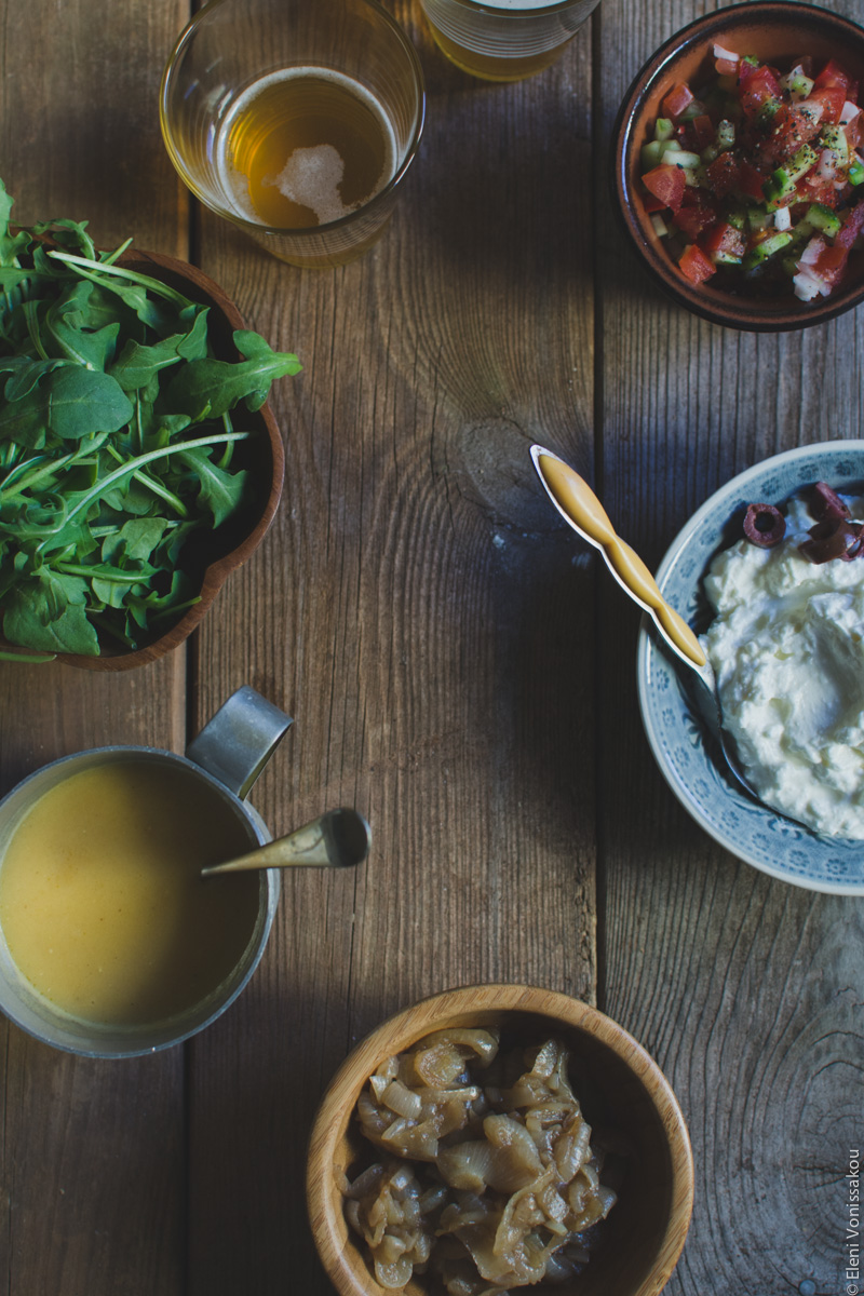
true width of the amber beer at 305,149: 65 millimetres
range to the arugula leaf at 229,378: 402 millimetres
distance the spoon with yellow handle at 635,583 to the arugula leaf at 229,378: 147 millimetres
the mug handle at 240,740 est. width: 23 millimetres
the spoon with yellow handle at 635,583 overall length: 138 millimetres
